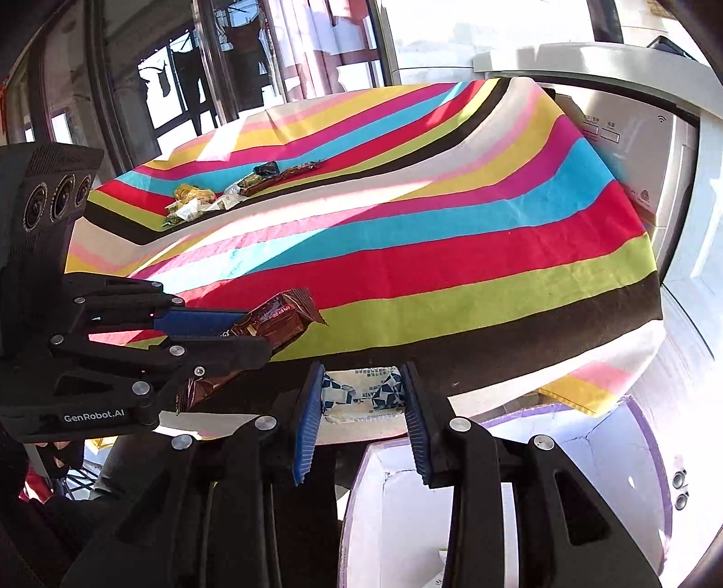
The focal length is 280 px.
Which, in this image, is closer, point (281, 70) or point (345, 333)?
point (345, 333)

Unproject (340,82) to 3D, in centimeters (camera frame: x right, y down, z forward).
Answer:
(-17.9, -178.5, 187.2)

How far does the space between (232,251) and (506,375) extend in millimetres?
309

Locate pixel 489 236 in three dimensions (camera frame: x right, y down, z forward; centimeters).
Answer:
(11.9, -5.4, 24.0)

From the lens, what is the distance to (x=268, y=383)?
0.162 meters

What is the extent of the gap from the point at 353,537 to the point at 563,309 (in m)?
0.256

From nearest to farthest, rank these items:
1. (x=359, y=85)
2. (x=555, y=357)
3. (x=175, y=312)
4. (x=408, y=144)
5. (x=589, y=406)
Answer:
1. (x=175, y=312)
2. (x=555, y=357)
3. (x=589, y=406)
4. (x=408, y=144)
5. (x=359, y=85)

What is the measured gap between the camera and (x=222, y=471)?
0.200 feet

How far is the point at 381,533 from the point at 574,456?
26.4 centimetres

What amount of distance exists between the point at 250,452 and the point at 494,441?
69 millimetres

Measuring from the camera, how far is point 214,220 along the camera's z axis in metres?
0.435

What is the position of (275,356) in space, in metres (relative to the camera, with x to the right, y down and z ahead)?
(-0.056, 0.040, 0.175)

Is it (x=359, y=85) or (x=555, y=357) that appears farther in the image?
(x=359, y=85)

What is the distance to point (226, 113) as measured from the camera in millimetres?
702

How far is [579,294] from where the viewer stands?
0.166 m

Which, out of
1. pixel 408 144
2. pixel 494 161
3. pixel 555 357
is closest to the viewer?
pixel 555 357

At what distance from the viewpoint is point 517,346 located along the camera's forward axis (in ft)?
0.509

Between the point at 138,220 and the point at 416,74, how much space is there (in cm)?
78.1

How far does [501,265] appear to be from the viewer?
0.206 metres

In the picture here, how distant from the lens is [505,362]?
0.508 feet

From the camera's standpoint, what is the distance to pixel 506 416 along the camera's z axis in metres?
0.221

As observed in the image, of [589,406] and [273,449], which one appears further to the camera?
[589,406]

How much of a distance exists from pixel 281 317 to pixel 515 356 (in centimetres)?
14.3
